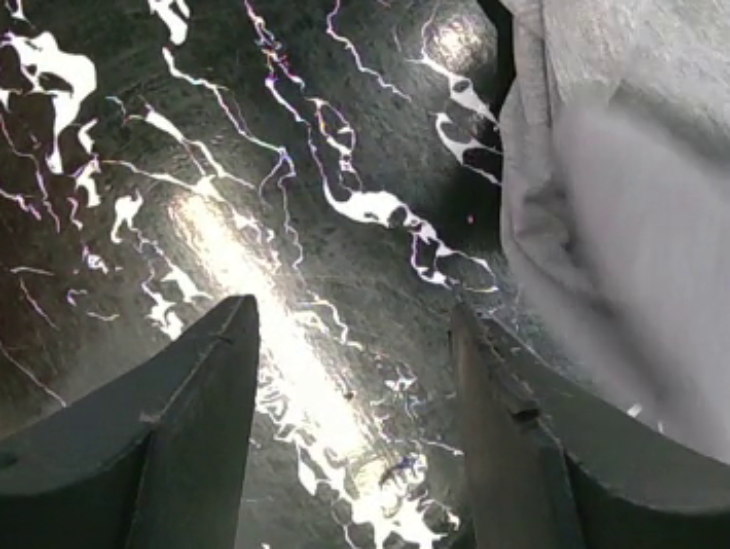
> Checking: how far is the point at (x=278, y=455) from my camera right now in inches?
14.4 inches
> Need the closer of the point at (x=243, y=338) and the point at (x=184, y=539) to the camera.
The point at (x=184, y=539)
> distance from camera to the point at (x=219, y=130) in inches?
13.1 inches
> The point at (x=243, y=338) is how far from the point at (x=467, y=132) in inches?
8.9 inches
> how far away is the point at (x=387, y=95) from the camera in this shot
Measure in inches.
13.2 inches
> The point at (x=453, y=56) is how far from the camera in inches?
13.1 inches
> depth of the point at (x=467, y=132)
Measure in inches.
13.4 inches
